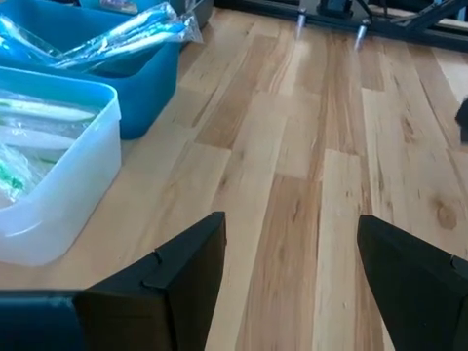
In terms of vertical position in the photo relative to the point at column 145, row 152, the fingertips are further down.
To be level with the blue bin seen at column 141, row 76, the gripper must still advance 17.6 cm.
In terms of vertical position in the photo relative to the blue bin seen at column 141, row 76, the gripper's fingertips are further down.
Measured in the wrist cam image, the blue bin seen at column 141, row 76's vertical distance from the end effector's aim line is 4.6 cm up.
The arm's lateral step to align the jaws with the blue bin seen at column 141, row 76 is 11.2 cm left.
